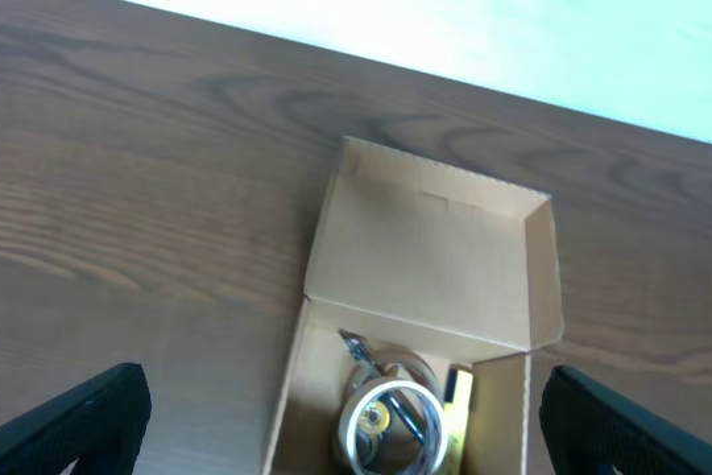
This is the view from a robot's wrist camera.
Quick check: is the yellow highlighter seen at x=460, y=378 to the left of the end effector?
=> No.
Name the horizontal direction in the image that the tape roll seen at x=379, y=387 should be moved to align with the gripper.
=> Left.
